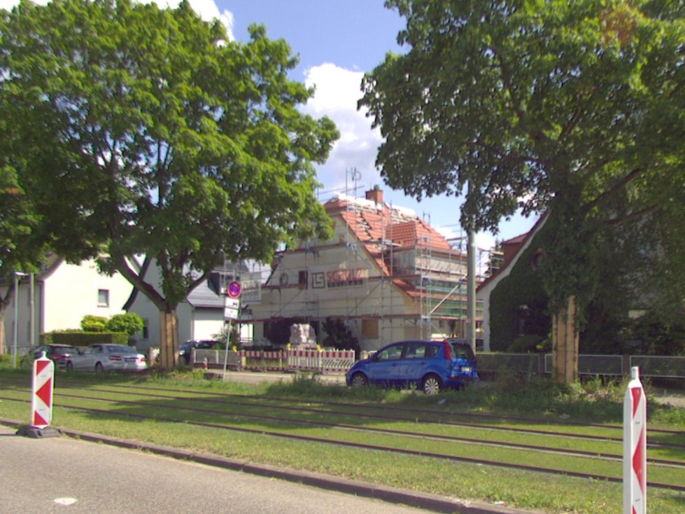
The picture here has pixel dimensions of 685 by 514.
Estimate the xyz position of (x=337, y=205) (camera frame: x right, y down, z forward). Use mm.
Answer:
(-222, -2902, 41729)

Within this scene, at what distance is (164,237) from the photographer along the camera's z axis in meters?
24.4

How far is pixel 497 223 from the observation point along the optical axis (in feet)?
62.3

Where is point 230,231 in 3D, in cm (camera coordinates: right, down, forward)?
(-474, -103, 3030)

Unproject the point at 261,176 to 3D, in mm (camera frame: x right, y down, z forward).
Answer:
(-2844, -2725, 25213)

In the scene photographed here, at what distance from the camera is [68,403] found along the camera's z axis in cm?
1793

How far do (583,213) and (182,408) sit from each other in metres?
10.3

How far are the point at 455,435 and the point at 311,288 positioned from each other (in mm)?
29641

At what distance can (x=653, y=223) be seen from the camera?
24.0 m

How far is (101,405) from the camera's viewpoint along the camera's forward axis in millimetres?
17104

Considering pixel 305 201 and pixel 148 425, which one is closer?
pixel 148 425

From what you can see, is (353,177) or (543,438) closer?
(543,438)

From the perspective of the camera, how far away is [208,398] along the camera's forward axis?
757 inches

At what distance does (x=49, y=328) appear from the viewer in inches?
2411

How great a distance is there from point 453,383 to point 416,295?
19125 millimetres

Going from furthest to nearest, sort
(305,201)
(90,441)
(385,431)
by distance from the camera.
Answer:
(305,201), (385,431), (90,441)

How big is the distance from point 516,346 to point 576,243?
13.3 m

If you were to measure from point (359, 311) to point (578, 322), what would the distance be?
23560 mm

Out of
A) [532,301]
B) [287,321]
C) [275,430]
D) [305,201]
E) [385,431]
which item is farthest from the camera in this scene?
[287,321]

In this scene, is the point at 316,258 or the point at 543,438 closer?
the point at 543,438

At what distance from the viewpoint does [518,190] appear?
850 inches

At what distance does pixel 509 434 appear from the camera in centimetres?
1116

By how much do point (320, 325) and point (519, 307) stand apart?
518 inches
